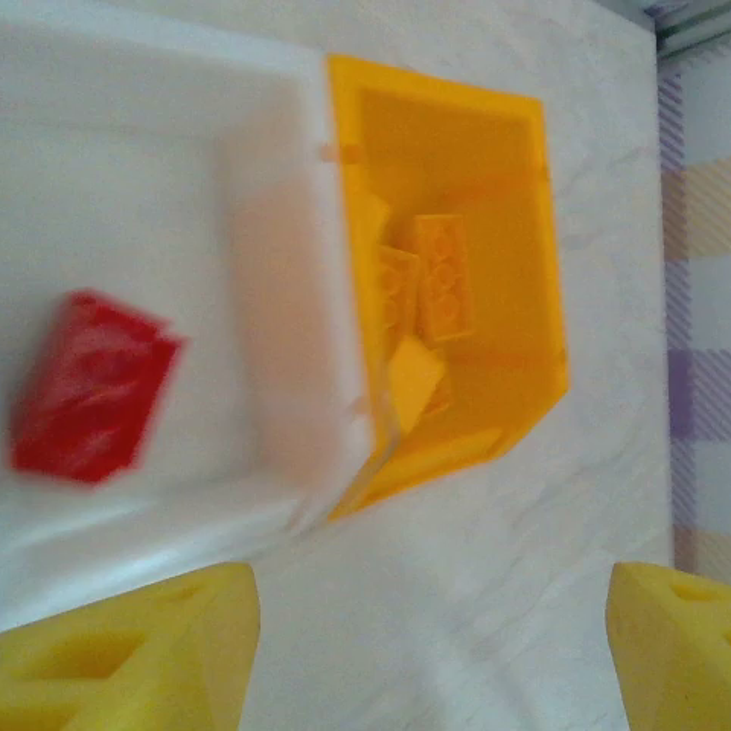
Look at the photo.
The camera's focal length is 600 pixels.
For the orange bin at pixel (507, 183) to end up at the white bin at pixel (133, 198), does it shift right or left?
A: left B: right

A: left

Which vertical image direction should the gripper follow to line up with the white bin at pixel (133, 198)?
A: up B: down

A: up

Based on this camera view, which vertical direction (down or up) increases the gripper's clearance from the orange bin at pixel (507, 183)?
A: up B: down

B: down

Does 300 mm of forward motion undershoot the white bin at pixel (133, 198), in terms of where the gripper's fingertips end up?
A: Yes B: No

B: No

